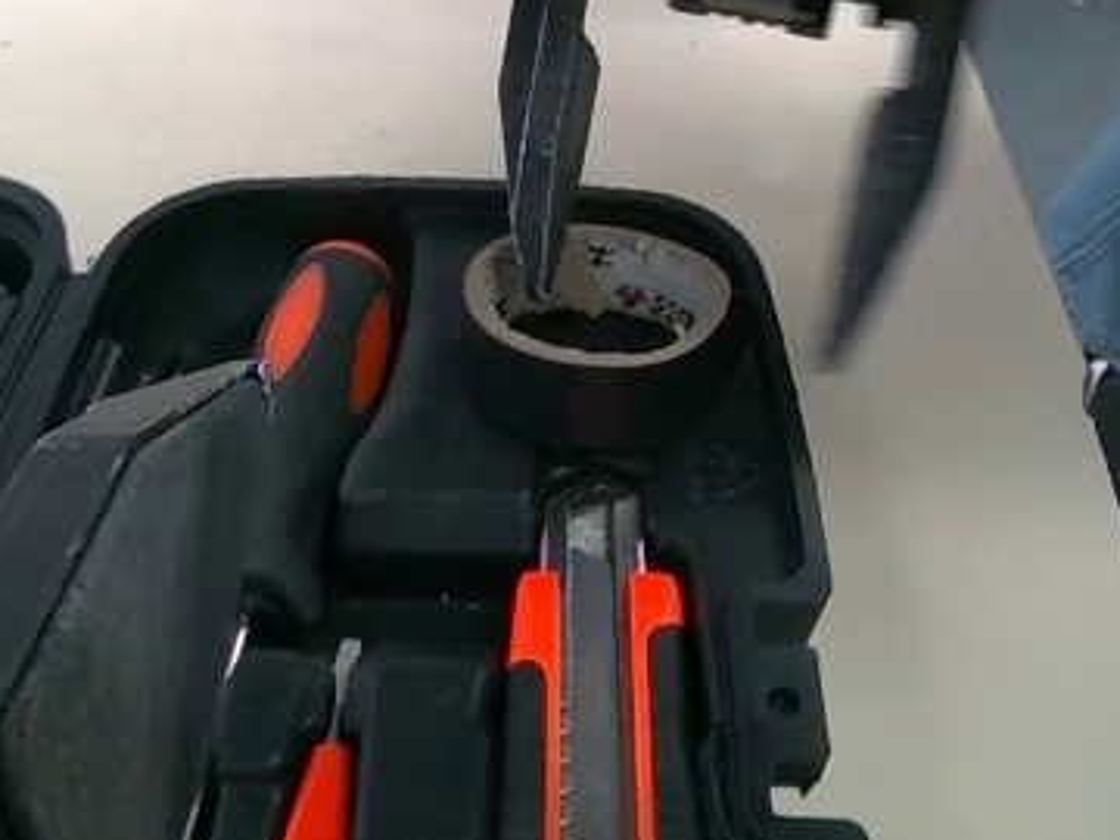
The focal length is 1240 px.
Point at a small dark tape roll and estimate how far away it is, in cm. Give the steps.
Position in the image: (636, 284)
Edge pixels: (465, 337), (726, 337)
Apparent size = 726 - 465 = 261 px
Real size ~ 5.0 cm
Depth = focal length * real size / apparent size = 1240 * 5.0 / 261 = 23.8 cm
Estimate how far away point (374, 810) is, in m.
0.178
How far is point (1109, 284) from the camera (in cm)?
110.4
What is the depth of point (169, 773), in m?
0.079
